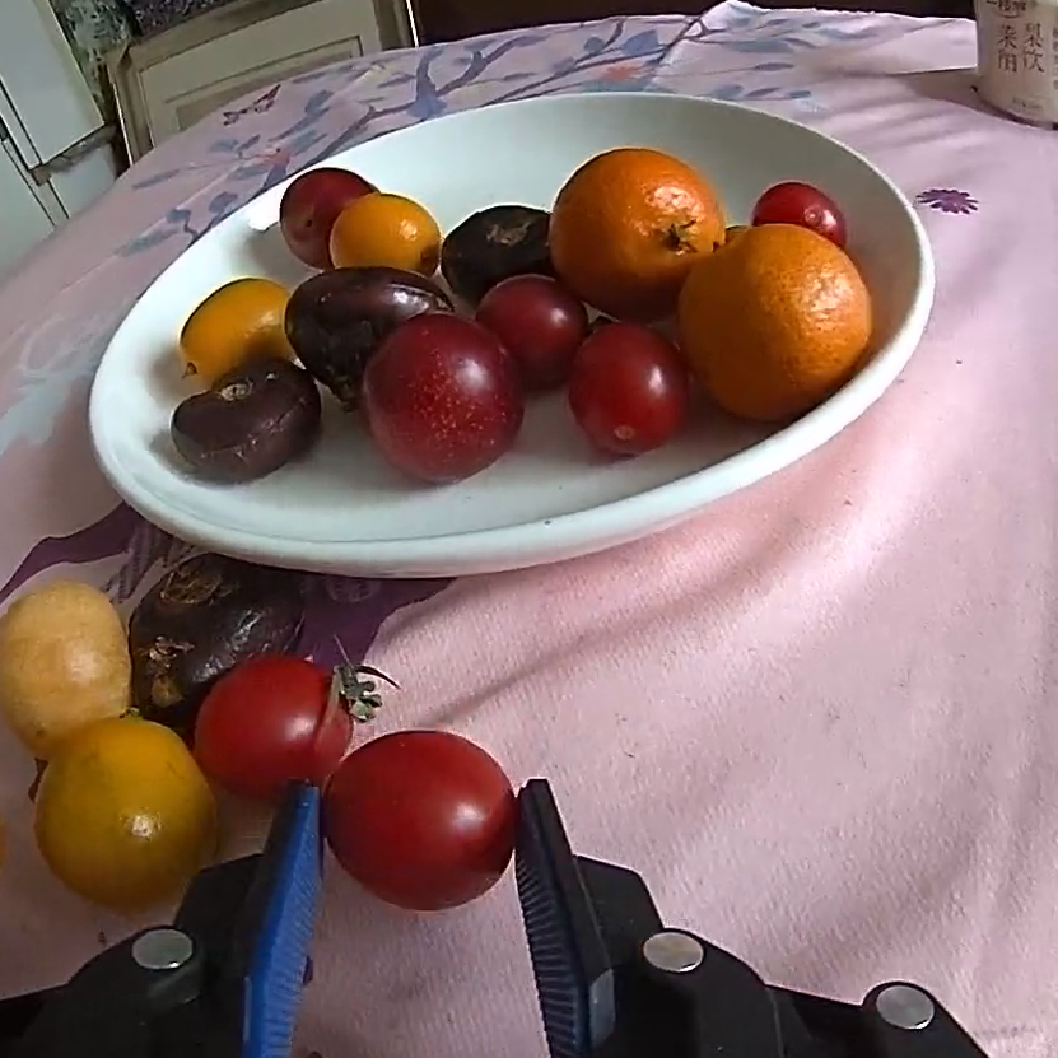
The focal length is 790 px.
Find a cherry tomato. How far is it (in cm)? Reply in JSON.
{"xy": [418, 815], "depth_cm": 11.2}
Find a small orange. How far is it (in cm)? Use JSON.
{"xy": [779, 315], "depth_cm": 14.1}
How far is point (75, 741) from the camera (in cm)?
14.1
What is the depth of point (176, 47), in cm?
113.0
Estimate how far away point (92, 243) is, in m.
0.45
